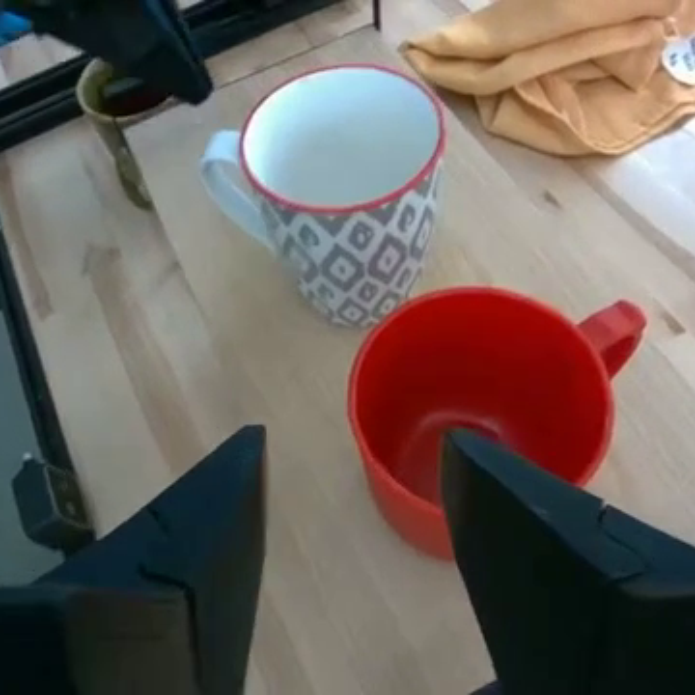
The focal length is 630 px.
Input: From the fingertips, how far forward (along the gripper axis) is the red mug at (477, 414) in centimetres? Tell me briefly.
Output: I'd say 16.0 cm.
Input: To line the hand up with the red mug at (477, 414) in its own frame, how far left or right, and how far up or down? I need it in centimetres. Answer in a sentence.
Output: Move the gripper 6.5 cm to the right and 7.3 cm down.
